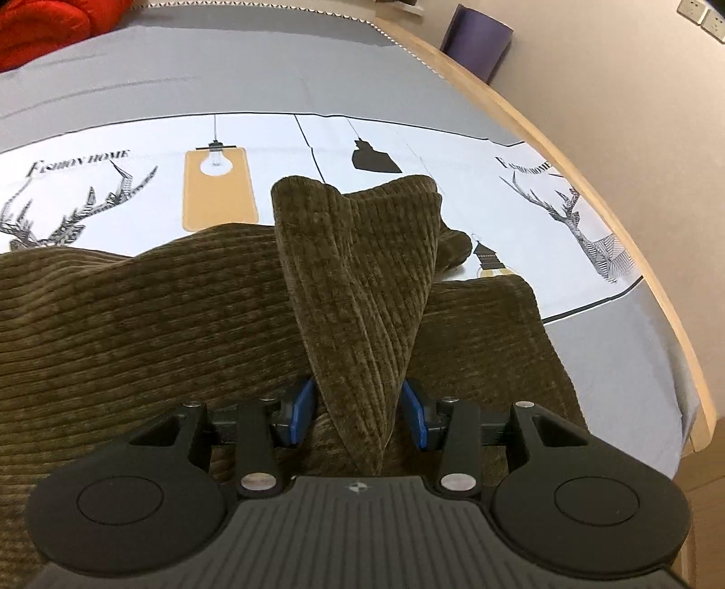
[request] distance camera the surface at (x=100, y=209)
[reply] Approximately 8.0in.
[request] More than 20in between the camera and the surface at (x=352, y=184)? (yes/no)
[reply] No.
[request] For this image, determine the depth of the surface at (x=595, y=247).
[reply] Approximately 16.2in.
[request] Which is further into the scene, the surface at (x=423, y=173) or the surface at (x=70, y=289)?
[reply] The surface at (x=423, y=173).
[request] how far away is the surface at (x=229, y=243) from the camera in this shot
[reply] Approximately 6.5in.
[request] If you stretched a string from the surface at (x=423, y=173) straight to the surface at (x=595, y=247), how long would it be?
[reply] Approximately 11.5in.
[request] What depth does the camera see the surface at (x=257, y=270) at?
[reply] Approximately 6.6in.
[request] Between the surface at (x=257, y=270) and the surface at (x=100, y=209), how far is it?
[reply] Approximately 6.6in.
